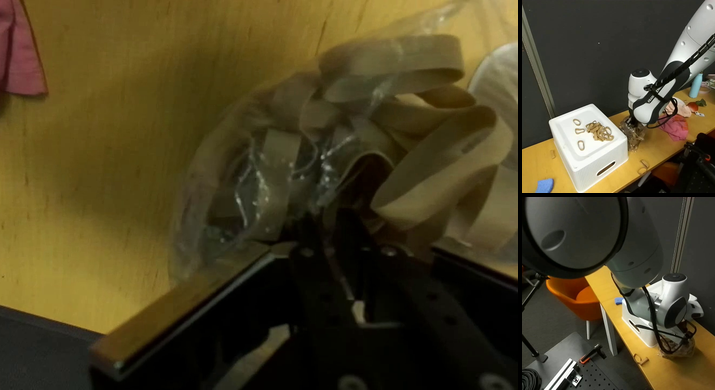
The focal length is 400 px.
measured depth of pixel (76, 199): 13.4 inches
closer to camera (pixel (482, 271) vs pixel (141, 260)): pixel (482, 271)
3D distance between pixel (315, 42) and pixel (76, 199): 9.2 inches
